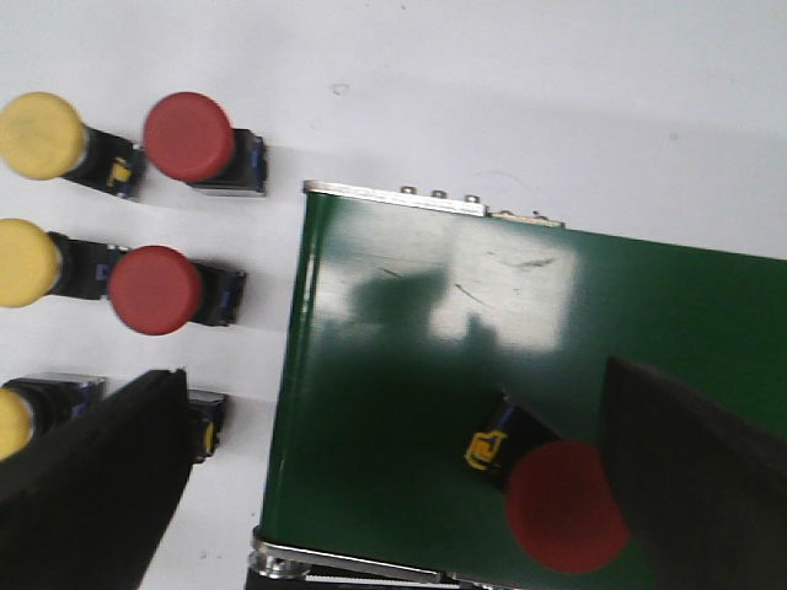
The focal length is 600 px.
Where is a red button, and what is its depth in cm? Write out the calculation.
Position in the image: (189, 135)
Edges: (144, 137), (234, 137)
Apparent size = 234 - 144 = 90 px
Physical size ≈ 3.7 cm
Distance = focal length * physical size / apparent size = 600 * 3.7 / 90 = 24.7 cm
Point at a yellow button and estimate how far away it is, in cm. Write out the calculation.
Position in the image: (42, 129)
Edges: (43, 92), (43, 178)
Apparent size = 178 - 92 = 86 px
Physical size ≈ 3.6 cm
Distance = focal length * physical size / apparent size = 600 * 3.6 / 86 = 25.1 cm
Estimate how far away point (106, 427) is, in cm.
7.7
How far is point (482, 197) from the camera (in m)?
0.33
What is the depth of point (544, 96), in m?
0.33
